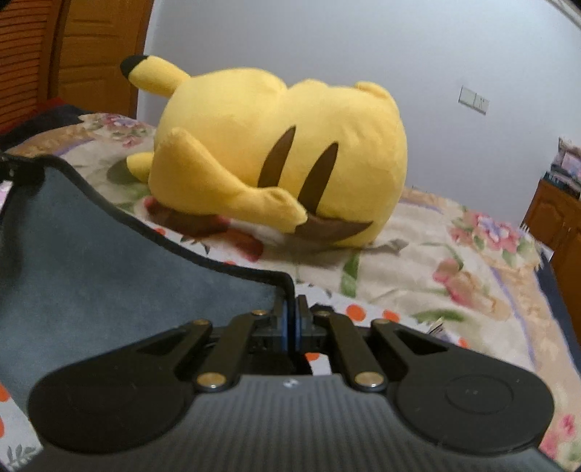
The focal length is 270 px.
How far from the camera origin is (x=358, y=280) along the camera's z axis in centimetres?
34.3

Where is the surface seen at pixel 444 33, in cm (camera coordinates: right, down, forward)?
(76.3, -103.4, 89.0)

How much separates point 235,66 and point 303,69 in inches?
15.40

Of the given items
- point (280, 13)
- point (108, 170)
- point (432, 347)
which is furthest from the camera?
point (280, 13)

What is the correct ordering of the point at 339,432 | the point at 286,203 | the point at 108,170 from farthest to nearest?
the point at 108,170 → the point at 286,203 → the point at 339,432

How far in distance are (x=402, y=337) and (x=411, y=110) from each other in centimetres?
138.7

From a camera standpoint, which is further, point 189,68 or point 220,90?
point 189,68

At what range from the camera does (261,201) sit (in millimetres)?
294

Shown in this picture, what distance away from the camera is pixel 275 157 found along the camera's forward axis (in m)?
0.325

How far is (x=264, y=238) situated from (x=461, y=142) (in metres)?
1.296

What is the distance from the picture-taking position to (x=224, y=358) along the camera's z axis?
0.213 ft

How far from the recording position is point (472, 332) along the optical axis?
27.4cm

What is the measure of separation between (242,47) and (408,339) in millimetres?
1593

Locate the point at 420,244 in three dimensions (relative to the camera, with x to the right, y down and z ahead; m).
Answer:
(0.230, 0.011, 0.447)

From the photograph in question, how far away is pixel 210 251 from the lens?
0.289 meters

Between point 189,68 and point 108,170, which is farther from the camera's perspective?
point 189,68

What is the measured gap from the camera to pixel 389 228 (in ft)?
1.523

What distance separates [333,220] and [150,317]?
236 mm

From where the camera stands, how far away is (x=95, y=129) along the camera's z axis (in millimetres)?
565

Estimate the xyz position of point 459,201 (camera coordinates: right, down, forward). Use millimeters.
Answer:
(925, -207, 1282)

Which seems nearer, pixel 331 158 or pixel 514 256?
pixel 331 158

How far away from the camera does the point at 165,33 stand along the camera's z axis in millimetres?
1208

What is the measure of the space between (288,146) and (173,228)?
185 millimetres
